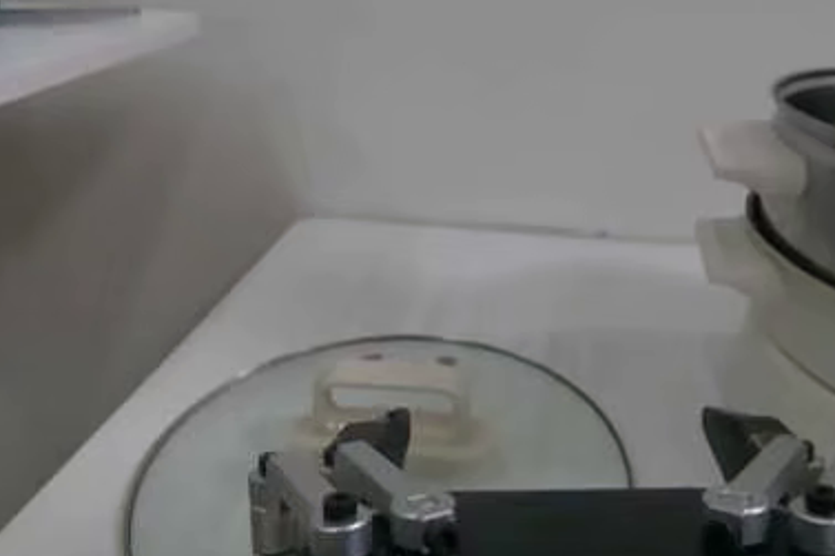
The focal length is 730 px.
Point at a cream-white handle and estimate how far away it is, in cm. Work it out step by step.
Location: (751, 160)
Opposite edges: (707, 158), (800, 158)
Size in the image = 800 - 707 = 93 px
Physical size ~ 4.6 cm
Distance = focal length * physical size / size in the image = 730 * 4.6 / 93 = 36.1 cm
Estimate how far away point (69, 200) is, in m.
0.788
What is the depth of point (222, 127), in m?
0.745
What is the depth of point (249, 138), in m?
0.747
